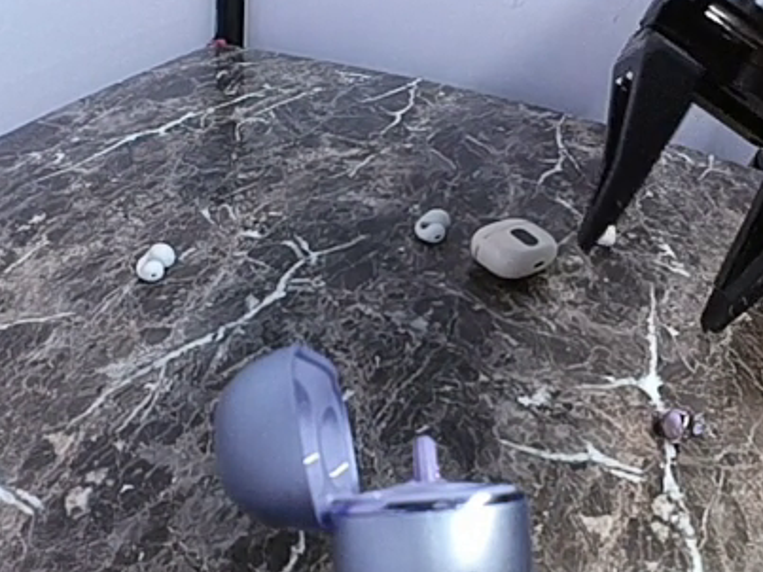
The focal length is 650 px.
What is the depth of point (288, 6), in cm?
82.7
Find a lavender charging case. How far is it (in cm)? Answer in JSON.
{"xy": [425, 565], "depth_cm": 7.3}
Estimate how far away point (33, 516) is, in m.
0.226
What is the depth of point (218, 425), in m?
0.086
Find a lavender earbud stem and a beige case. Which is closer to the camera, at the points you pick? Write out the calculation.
Lavender earbud stem: at (426, 461), depth ≈ 11.3 cm
Beige case: at (514, 247), depth ≈ 40.1 cm
Depths: 11.3 < 40.1
Closer: lavender earbud stem
